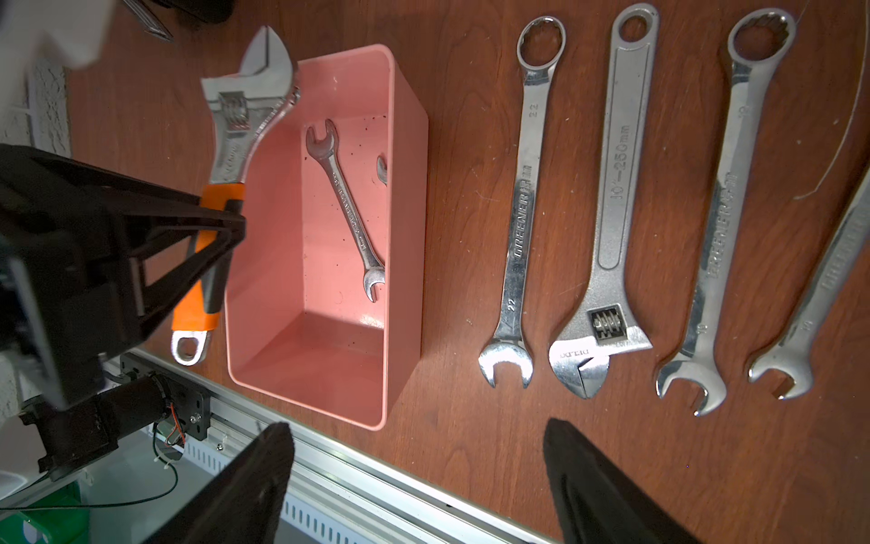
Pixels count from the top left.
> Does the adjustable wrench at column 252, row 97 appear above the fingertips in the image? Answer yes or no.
Yes.
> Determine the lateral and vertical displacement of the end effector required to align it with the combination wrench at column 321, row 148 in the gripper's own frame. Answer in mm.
Shift 102mm to the left and 54mm up.
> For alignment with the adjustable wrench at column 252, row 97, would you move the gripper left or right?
Confirmed: left.
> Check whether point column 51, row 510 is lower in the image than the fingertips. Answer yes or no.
Yes.
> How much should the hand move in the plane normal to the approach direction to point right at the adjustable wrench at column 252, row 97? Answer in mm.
Move the gripper 109mm to the left and 93mm up.
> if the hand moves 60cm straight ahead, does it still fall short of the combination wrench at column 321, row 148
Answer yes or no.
no
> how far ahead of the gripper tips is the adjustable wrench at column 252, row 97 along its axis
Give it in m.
The adjustable wrench at column 252, row 97: 0.150m.
